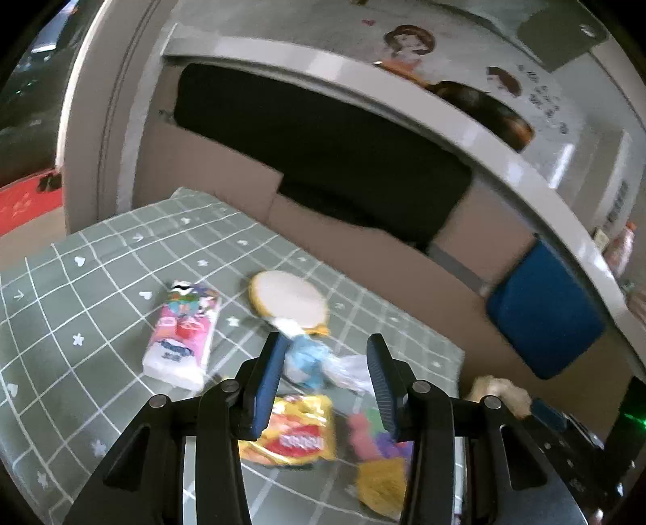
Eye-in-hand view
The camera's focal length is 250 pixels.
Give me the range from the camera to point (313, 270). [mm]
Roughly 420mm from the viewpoint.
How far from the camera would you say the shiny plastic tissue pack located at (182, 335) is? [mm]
About 185mm.
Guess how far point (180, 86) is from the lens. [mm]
Somewhere near 380mm.
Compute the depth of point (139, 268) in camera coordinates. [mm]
I'd estimate 239mm.
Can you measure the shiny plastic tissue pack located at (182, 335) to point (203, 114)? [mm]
roughly 472mm
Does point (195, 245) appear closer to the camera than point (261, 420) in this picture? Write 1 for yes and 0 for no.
0
